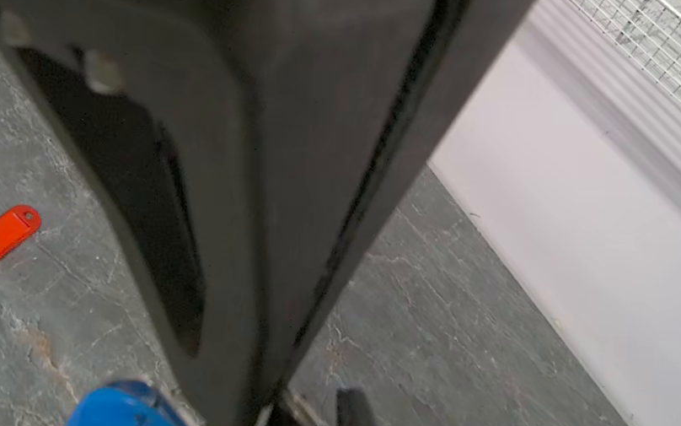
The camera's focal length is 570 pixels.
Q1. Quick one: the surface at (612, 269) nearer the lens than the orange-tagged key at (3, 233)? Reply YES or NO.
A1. NO

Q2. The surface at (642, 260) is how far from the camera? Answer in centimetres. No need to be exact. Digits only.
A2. 59

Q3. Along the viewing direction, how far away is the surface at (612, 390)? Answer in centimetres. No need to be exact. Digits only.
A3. 62

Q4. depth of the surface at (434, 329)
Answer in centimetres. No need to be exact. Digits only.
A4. 53

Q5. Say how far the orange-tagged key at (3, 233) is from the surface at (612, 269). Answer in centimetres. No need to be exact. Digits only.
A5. 55

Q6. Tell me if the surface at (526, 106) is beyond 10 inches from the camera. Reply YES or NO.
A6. YES

